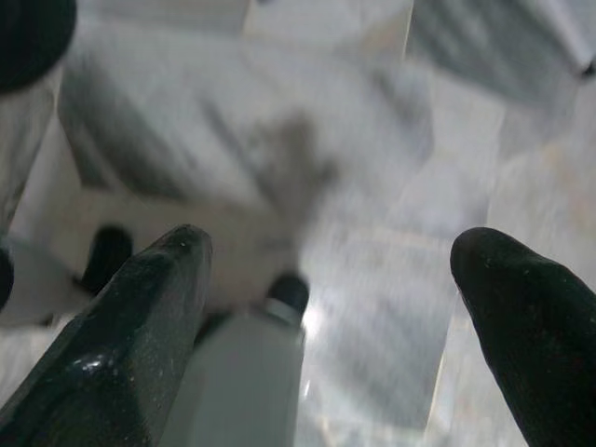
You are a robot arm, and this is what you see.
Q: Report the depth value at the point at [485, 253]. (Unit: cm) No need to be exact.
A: 9
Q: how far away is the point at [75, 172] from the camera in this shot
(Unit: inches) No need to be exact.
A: 26
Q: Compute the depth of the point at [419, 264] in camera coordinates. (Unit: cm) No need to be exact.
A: 64
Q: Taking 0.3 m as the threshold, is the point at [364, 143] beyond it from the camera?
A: yes
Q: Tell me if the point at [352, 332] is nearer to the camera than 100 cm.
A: yes
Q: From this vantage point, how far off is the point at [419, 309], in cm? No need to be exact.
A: 63
